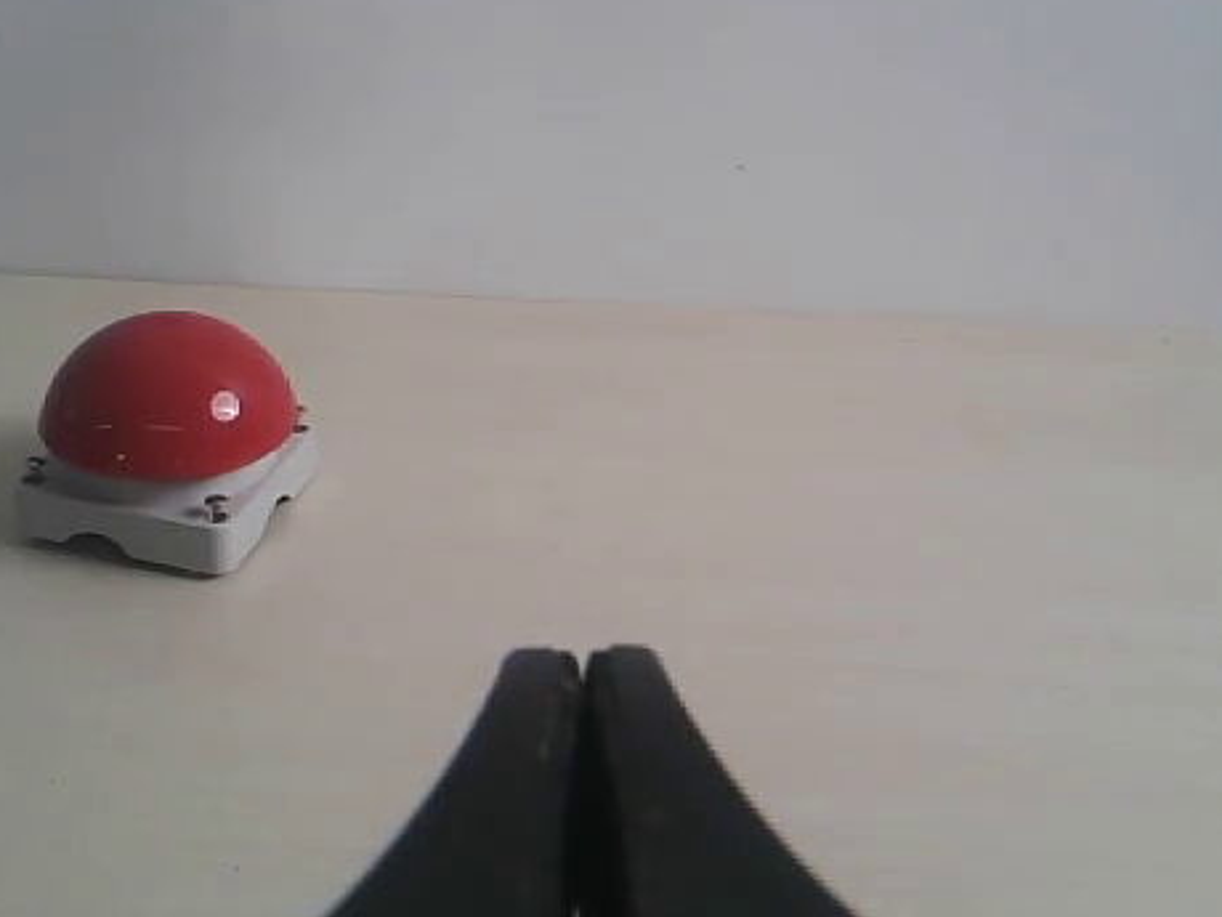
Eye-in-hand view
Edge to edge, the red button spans 8.4 centimetres.
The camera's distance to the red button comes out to 45.7 centimetres.
